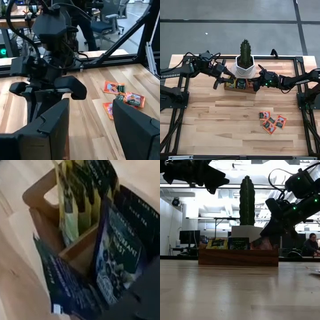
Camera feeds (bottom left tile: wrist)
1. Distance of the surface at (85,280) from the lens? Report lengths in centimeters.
22.2 centimeters
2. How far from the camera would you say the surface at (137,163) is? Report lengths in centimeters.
31.4 centimeters
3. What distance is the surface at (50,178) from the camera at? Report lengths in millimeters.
275 millimeters
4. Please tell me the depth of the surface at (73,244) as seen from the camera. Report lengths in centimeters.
22.8 centimeters
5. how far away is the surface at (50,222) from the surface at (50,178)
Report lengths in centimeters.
4.1 centimeters
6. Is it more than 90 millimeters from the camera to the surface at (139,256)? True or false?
true
